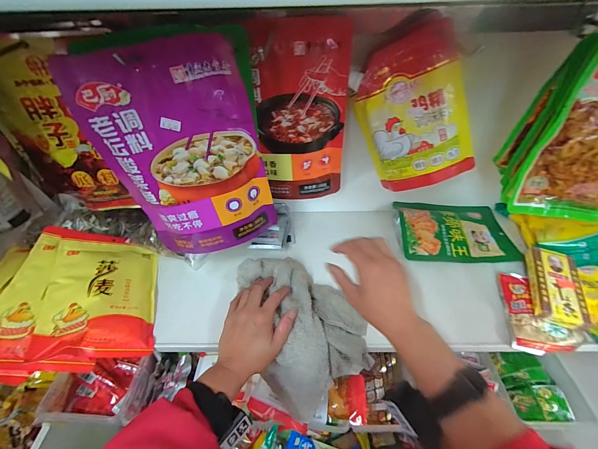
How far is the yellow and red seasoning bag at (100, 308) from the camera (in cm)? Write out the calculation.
Edge pixels: (40, 301), (156, 301)
Real size ≈ 18.2 cm
Size in pixels = 156 − 40 = 116 px
Focal length ≈ 290 px
Distance from the camera = focal length × real size ÷ size in pixels = 290 × 18.2 ÷ 116 = 45.5 cm
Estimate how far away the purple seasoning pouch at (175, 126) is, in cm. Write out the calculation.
Edge pixels: (143, 33), (181, 253)
Real size ≈ 30.8 cm
Size in pixels = √((181 − 143)² + (253 − 33)²) = 223 px
Distance from the camera = focal length × real size ÷ size in pixels = 290 × 30.8 ÷ 223 = 40.1 cm
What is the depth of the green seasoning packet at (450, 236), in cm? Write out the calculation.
Edge pixels: (402, 249), (522, 254)
Real size ≈ 23.4 cm
Size in pixels = √((522 − 402)² + (254 − 249)²) = 120 px
Distance from the camera = focal length × real size ÷ size in pixels = 290 × 23.4 ÷ 120 = 56.5 cm
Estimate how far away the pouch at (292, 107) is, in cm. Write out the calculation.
Edge pixels: (297, 17), (306, 198)
Real size ≈ 28.1 cm
Size in pixels = √((306 − 297)² + (198 − 17)²) = 181 px
Distance from the camera = focal length × real size ÷ size in pixels = 290 × 28.1 ÷ 181 = 45.0 cm
